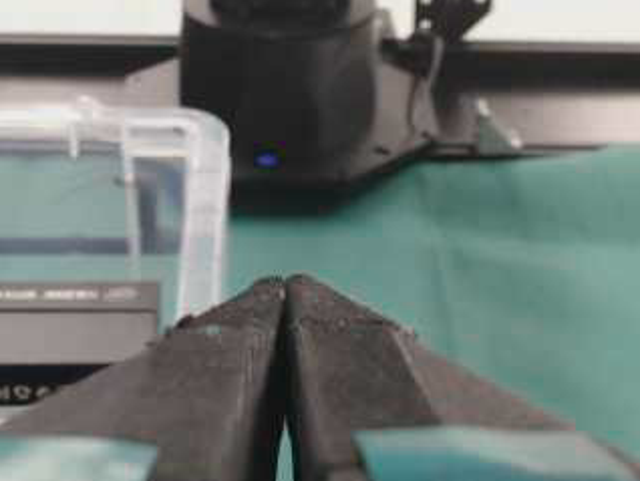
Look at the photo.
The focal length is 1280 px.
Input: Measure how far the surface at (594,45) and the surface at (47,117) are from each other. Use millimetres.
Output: 468 mm
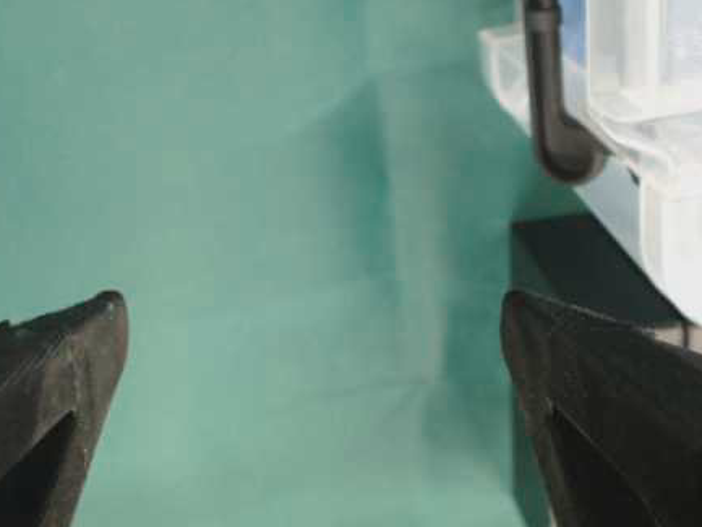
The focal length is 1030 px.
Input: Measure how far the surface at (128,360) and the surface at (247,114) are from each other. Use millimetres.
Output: 113 mm
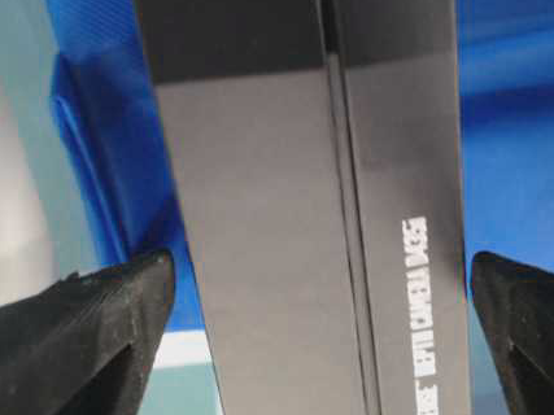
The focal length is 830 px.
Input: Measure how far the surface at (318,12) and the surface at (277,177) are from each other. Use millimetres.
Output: 31 mm
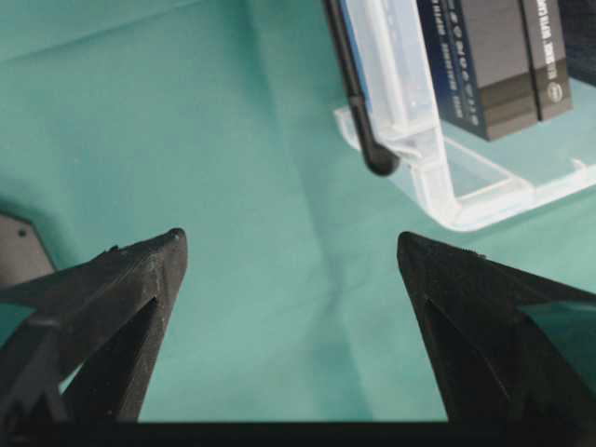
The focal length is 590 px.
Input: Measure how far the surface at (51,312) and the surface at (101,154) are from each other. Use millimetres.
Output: 317 mm
